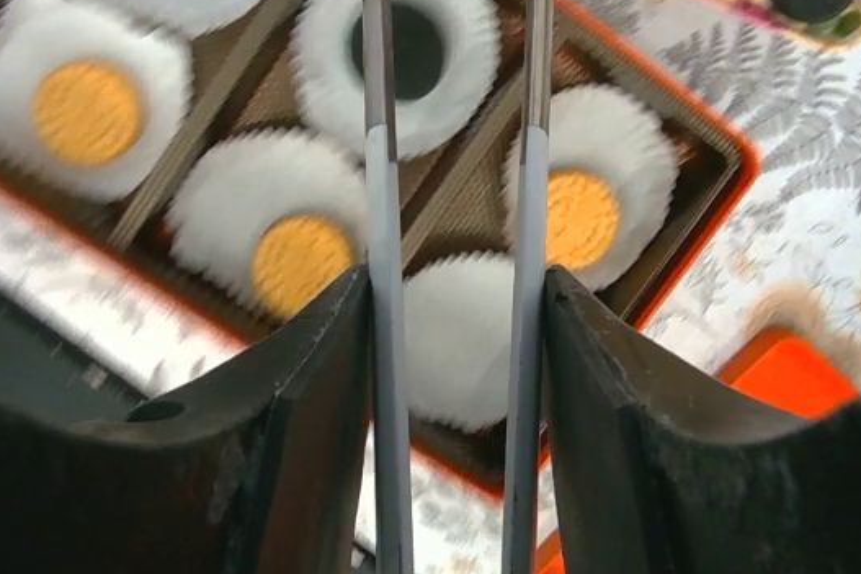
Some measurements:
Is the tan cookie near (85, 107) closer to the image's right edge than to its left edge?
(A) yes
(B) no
B
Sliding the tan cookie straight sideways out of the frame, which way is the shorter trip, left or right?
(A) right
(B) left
B
